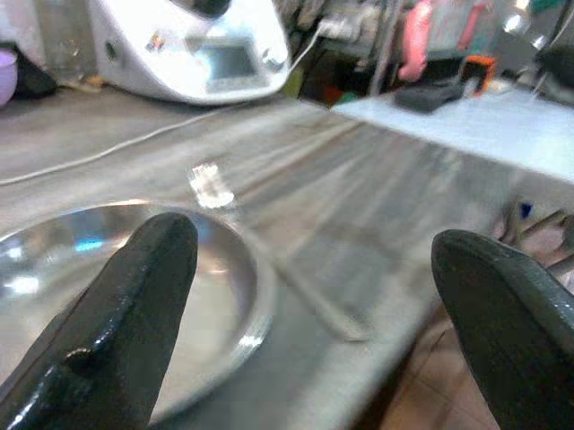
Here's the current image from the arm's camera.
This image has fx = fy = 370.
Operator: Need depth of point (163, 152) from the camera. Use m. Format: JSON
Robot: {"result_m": 0.399}
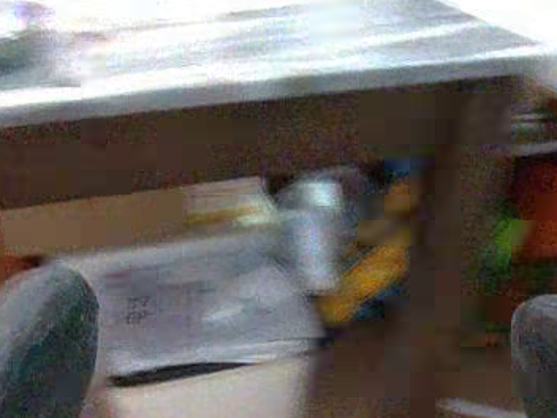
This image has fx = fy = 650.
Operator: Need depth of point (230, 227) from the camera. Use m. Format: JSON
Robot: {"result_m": 1.091}
